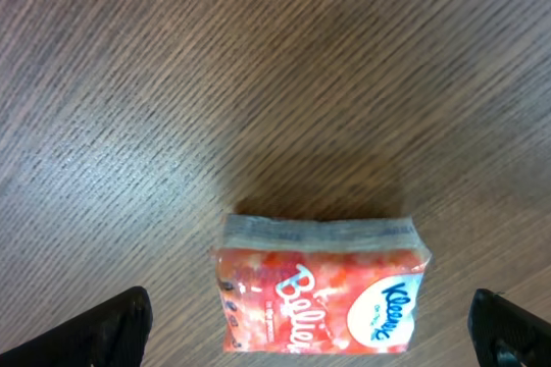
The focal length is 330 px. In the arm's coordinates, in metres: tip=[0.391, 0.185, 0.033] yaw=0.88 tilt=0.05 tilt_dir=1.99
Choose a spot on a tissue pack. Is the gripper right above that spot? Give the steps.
Tissue pack: pixel (318, 291)
Where the gripper would land: (308, 281)
Offset right in the picture ≈ 0.003 m
Offset up in the picture ≈ -0.004 m
Picture right, in the arm's axes = (cos(yaw), sin(yaw)) = (cos(0.88), sin(0.88)) = (0.637, 0.771)
Picture up, in the arm's axes = (-sin(yaw), cos(yaw)) = (-0.771, 0.637)
Move = offset right × picture right + offset up × picture up = 0.003 × (0.637, 0.771) + (-0.004) × (-0.771, 0.637) = (0.005, 0.000) m
Goal = tip + move = (0.391, 0.185) + (0.005, 0.000) = (0.396, 0.185) m
Length of the move = √(0.005² + 0.000²) = 0.005 m
Lined up (within 0.02 m)? 0.005 < 0.02, so yes
